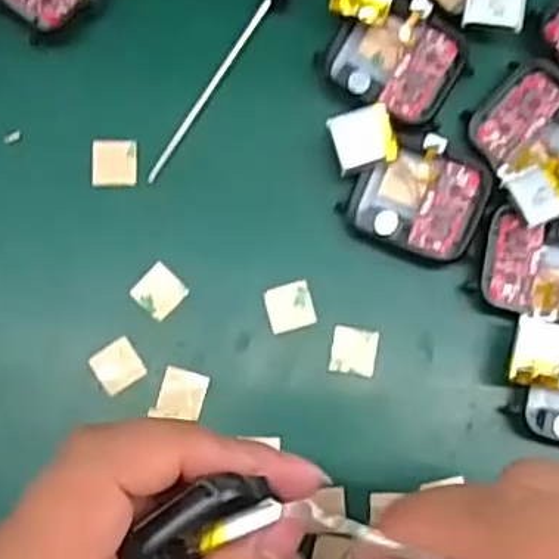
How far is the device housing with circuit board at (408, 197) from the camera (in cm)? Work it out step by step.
Edge pixels: (359, 173), (478, 224)
Real size ≈ 4.4 cm
Apparent size = sqrt((478 - 359)^2 + (224 - 173)^2) = 129 px
Focal length ≈ 840 px
Distance = focal length * real size / apparent size = 840 * 4.4 / 129 = 28.7 cm
